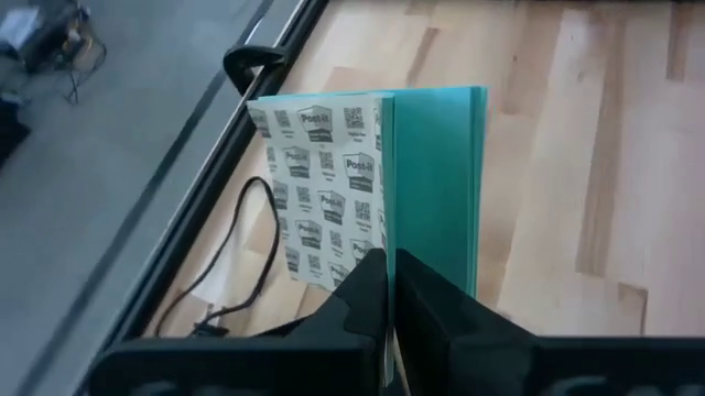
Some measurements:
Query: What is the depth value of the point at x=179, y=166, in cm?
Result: about 163 cm
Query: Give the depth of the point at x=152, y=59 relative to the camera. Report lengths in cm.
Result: about 210 cm
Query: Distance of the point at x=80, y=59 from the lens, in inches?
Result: about 89 in
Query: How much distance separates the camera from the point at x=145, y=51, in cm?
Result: about 216 cm
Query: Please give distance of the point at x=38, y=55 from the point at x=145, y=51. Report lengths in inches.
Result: about 25 in
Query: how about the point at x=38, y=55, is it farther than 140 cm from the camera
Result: yes
